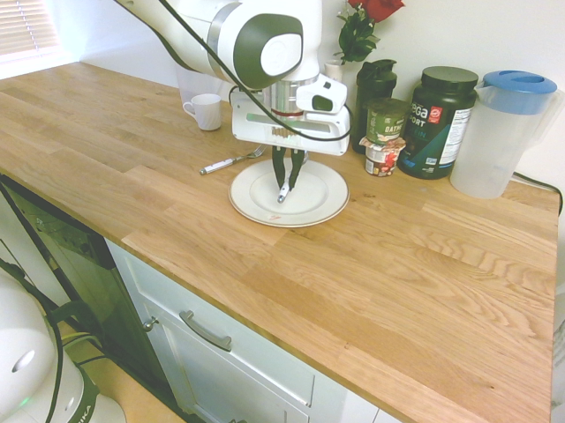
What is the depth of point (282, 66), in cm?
42.5
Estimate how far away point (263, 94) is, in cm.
53.2
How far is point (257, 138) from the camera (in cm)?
59.8
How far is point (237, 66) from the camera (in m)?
0.401
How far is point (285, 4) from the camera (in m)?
0.413
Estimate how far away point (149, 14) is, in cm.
40.5
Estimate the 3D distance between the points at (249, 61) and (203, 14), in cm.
8.6
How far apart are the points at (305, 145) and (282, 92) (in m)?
0.106
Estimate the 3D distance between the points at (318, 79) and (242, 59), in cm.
15.8
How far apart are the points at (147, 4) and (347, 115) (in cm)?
30.2
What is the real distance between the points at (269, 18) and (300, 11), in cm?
6.3
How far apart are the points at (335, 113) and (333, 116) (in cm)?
0.6
